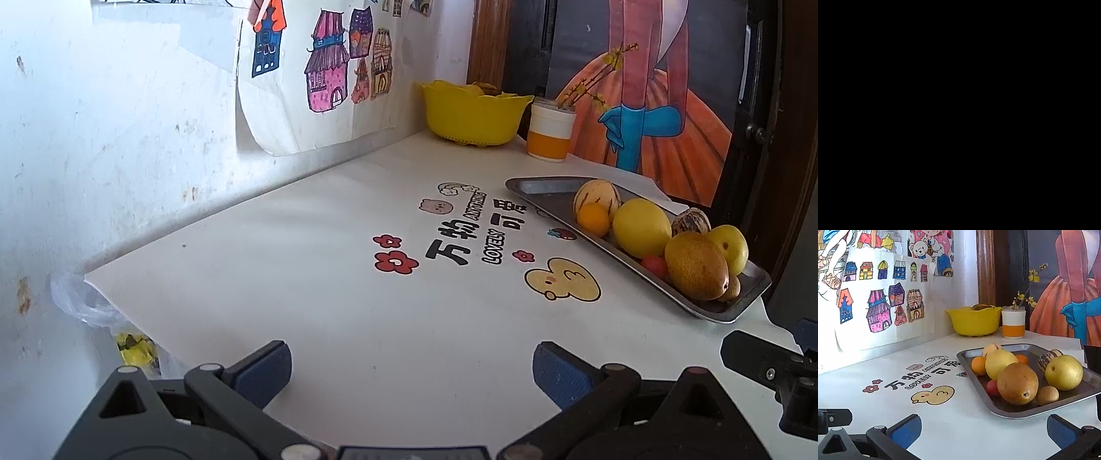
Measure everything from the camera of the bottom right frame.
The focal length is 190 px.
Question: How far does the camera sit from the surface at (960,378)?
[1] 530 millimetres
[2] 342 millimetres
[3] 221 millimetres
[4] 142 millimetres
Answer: 2

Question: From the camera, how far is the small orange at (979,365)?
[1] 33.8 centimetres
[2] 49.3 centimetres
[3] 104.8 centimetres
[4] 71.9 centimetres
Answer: 1

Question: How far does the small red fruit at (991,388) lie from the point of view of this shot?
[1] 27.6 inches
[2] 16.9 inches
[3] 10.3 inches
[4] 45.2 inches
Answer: 3

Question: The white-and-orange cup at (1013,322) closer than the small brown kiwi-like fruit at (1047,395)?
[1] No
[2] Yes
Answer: 1

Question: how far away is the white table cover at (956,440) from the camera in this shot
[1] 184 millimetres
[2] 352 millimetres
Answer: 1

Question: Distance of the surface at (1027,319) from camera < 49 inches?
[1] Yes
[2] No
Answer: 1

